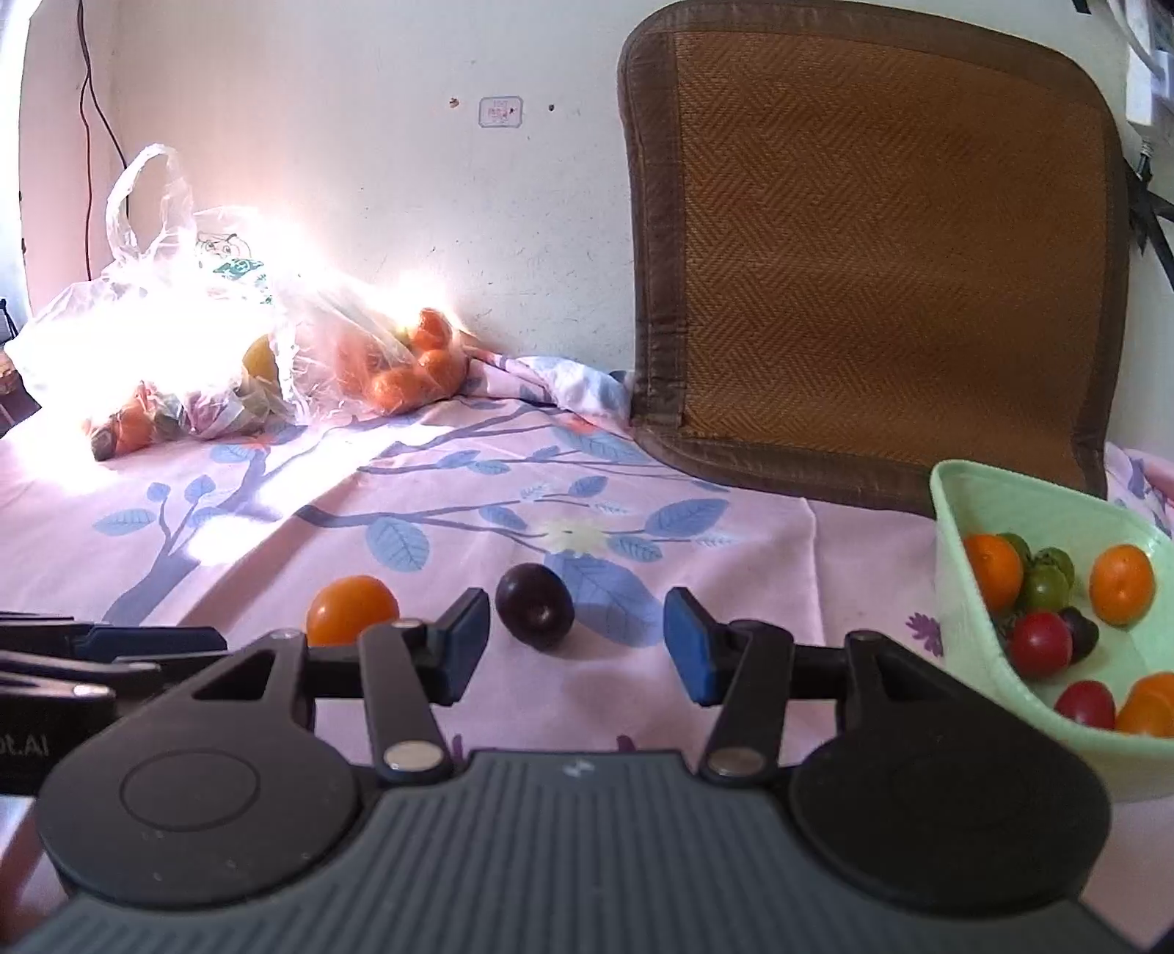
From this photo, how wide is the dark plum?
Roughly 1.2 in.
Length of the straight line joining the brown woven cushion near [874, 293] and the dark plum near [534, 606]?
Estimated: 11.4 in.
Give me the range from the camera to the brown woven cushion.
It's 11.9 in away.
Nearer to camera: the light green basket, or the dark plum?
the light green basket
